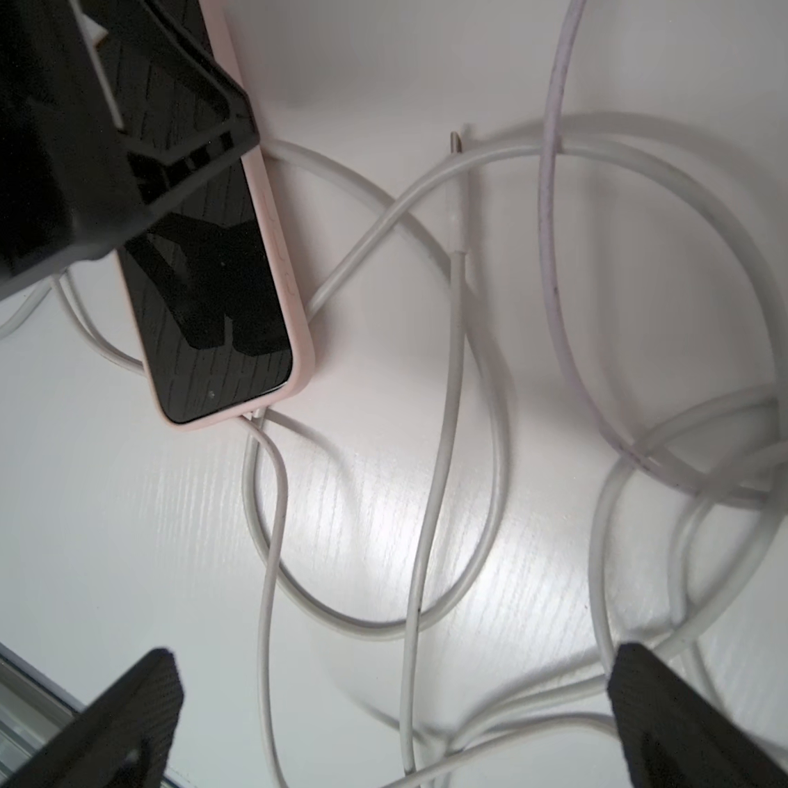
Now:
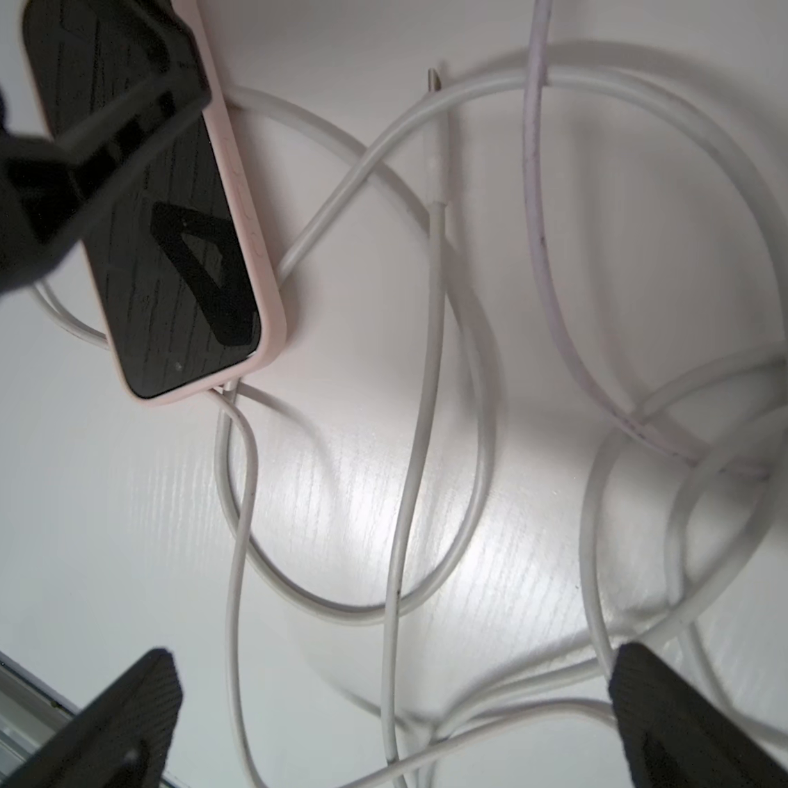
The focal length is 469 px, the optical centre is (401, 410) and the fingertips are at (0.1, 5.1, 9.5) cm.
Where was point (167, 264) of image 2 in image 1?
[203, 299]
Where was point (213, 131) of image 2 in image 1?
[251, 177]
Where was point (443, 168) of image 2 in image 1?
[463, 220]
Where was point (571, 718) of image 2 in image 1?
[579, 732]
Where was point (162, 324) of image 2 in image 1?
[195, 354]
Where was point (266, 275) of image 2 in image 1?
[296, 311]
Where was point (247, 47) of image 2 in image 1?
[286, 106]
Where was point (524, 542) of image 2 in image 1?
[536, 563]
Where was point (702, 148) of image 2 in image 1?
[699, 212]
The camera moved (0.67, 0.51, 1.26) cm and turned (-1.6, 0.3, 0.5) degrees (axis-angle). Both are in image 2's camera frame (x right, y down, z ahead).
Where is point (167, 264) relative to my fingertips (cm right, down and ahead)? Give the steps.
In image 1: (203, 299)
Lens distortion: small
Corrected for the turn = (203, 299) rotated by (1.6, -0.3, -0.5) degrees = (198, 287)
Disparity in x = 198 - 167 = 31 px
Pixels from centre = 198 - 401 = -203 px
Depth = (focal length * move right - pixels from centre * move ahead) / disparity = (469 * 0.67 - (-203) * 1.26) / 31 = (314.23 - (-255.78)) / 31 = 570.01 / 31 = 18.4 cm
Right of the camera ~ -9.1 cm
Down from the camera ~ -5.3 cm
Offset = (right, down, depth) - fingertips = (-9.1, -5.3, 18.4) - (0.1, 5.1, 9.5) = (-9.2, -10.4, 8.9) cm
Is that point where the fingertips would close? no
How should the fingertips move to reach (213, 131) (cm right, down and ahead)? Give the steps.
In image 1: (251, 177)
Lens distortion: small
Corrected for the turn = (251, 177) rotated by (1.6, -0.3, -0.5) degrees = (244, 161)
Disparity in x = 244 - 213 = 31 px
Pixels from centre = 244 - 401 = -157 px
Depth = (focal length * move right - pixels from centre * move ahead) / disparity = (469 * 0.67 - (-157) * 1.26) / 31 = (314.23 - (-197.82)) / 31 = 512.05 / 31 = 16.5 cm
Right of the camera ~ -6.6 cm
Down from the camera ~ -9.1 cm
Offset = (right, down, depth) - fingertips = (-6.6, -9.1, 16.5) - (0.1, 5.1, 9.5) = (-6.7, -14.2, 7.0) cm
Is that point where the fingertips would close? no
